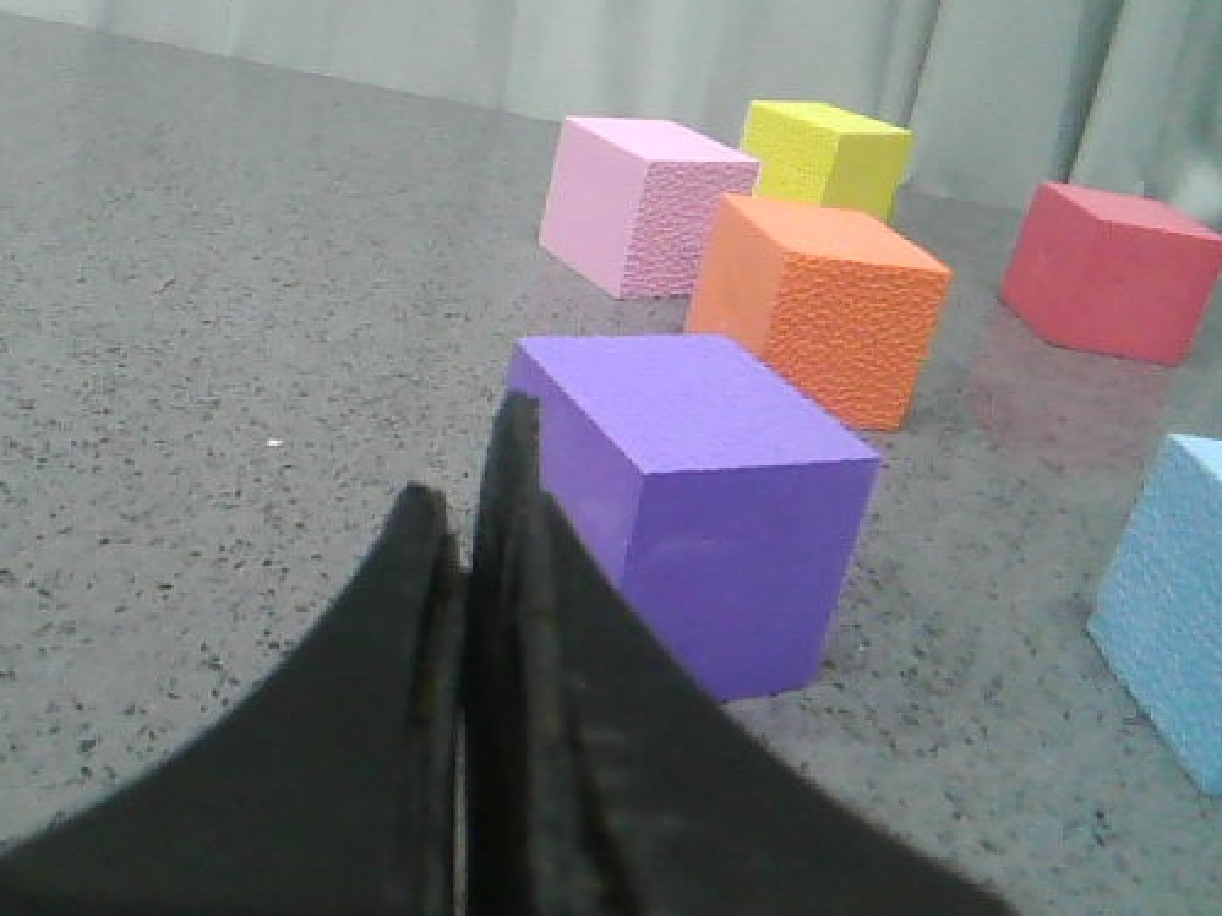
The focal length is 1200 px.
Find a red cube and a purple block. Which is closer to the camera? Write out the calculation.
Red cube: pixel (1110, 273), depth ≈ 52.5 cm
Purple block: pixel (713, 491), depth ≈ 23.6 cm
Compare the depths: 23.6 < 52.5
Closer: purple block
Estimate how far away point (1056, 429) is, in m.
0.446
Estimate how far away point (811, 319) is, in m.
0.391
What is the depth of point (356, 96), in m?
0.754
